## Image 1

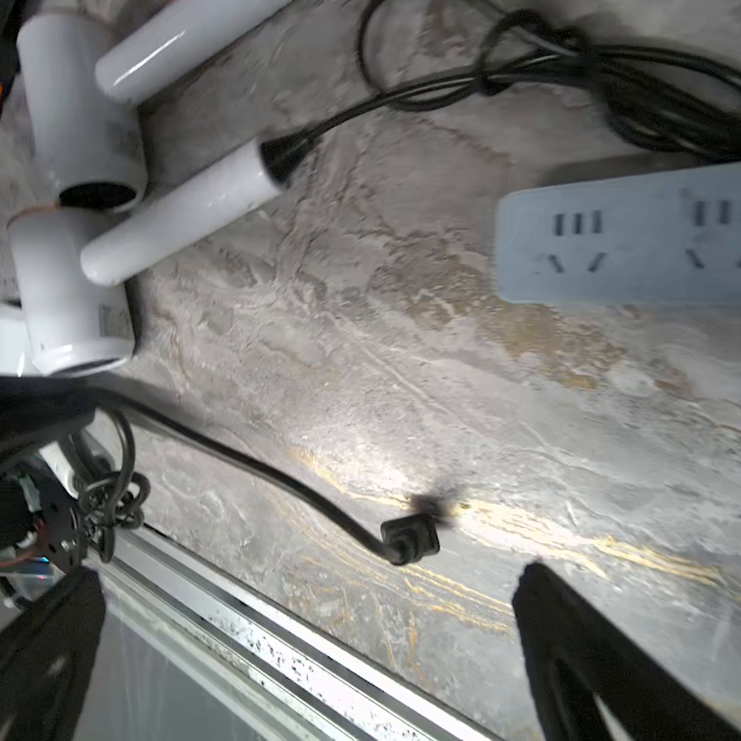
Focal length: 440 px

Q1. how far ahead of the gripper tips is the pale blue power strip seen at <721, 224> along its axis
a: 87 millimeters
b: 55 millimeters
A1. a

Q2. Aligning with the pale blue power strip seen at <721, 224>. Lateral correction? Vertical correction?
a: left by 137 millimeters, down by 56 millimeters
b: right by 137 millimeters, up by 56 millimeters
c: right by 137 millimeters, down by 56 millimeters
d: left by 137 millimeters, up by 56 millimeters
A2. b

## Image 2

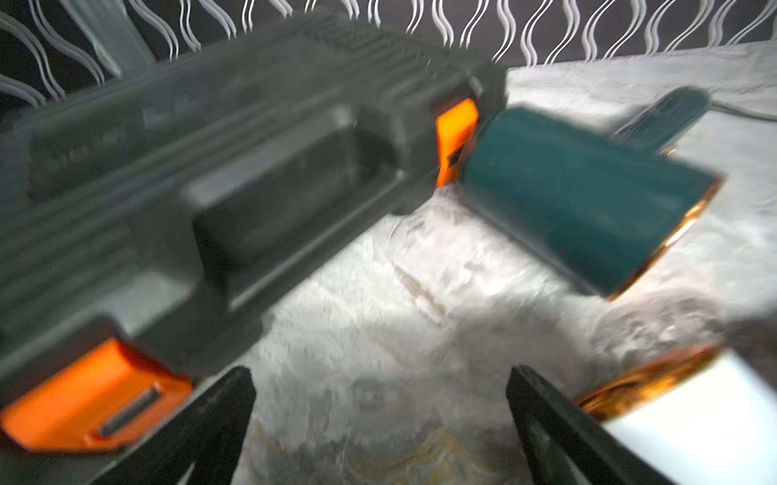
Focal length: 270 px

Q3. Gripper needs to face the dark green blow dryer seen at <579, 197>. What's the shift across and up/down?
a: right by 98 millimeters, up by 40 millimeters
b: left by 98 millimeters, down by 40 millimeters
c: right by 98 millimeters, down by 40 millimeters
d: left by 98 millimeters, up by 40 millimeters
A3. a

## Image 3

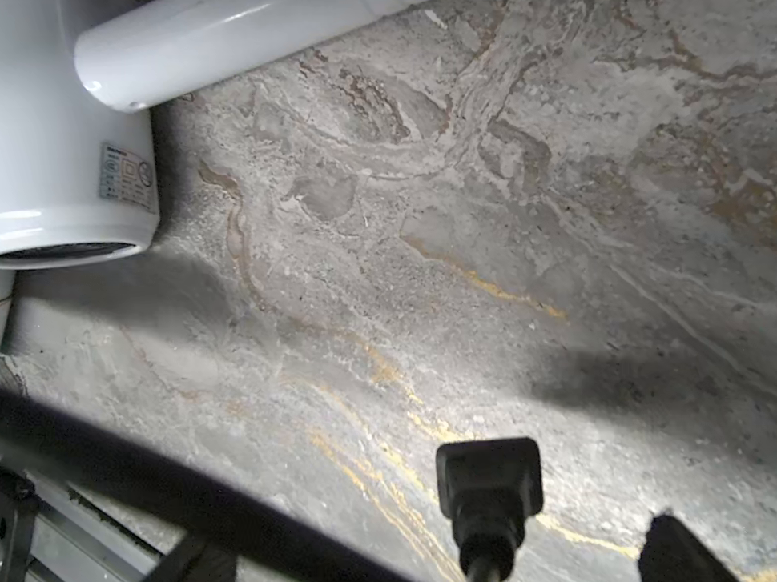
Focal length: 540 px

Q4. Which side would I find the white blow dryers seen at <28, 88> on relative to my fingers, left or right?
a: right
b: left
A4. b

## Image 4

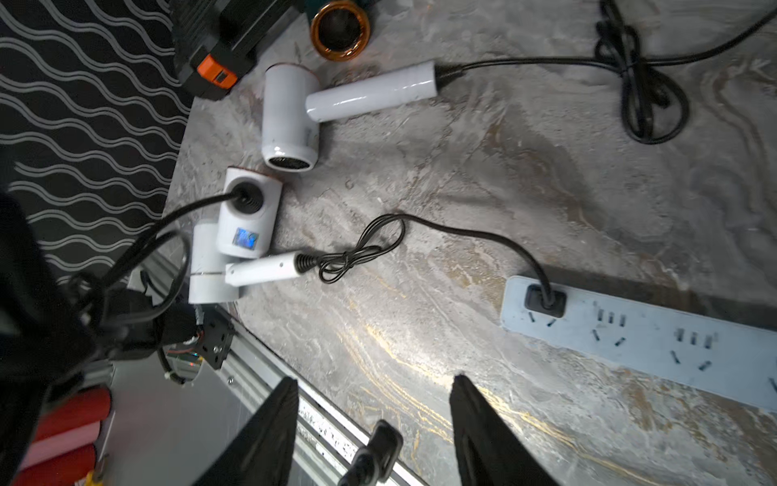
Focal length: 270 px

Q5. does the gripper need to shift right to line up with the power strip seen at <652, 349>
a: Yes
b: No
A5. a

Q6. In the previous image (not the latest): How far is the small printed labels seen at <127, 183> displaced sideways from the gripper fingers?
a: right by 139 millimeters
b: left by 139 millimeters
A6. b

